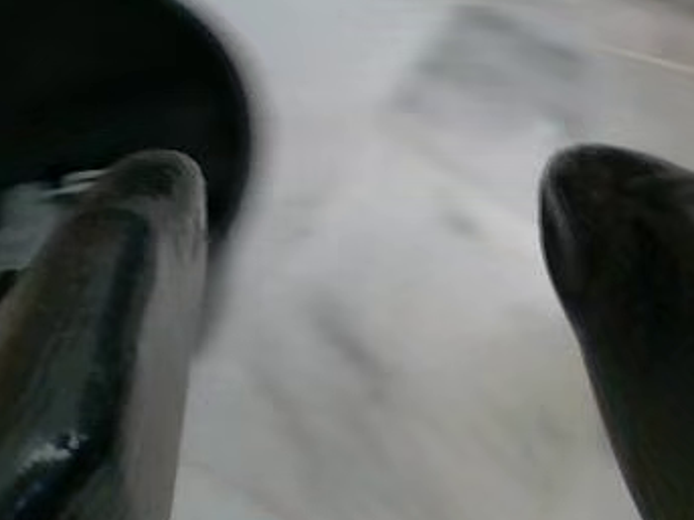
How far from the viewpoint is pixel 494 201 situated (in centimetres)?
83.2

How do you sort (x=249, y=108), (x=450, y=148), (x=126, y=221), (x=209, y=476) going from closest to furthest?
(x=126, y=221), (x=249, y=108), (x=209, y=476), (x=450, y=148)

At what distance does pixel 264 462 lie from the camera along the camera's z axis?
73.0 cm

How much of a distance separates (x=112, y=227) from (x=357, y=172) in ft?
2.505

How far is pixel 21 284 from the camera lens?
0.066 meters

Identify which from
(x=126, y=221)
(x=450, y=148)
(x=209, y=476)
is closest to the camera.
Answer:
(x=126, y=221)

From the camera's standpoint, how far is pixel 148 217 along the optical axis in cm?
7.3

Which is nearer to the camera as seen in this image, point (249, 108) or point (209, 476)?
point (249, 108)

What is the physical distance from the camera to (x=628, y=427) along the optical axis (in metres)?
0.086

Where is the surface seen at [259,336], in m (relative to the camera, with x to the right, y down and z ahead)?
(-0.083, 0.071, 0.771)

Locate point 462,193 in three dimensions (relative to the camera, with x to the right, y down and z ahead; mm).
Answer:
(113, -68, 831)

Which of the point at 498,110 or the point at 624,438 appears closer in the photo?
the point at 624,438

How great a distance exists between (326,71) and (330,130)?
66mm

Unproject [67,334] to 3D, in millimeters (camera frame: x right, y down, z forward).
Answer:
(-21, 6, 60)

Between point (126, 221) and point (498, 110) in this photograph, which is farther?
point (498, 110)

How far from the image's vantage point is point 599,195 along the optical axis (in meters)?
0.085

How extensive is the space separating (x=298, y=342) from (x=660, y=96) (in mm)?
457

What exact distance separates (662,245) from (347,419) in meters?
0.693

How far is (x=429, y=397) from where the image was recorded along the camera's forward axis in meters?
0.768

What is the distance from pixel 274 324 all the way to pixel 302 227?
0.101 m

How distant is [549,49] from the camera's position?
0.874 m

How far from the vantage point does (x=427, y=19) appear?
0.872 metres

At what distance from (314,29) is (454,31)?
0.149 metres
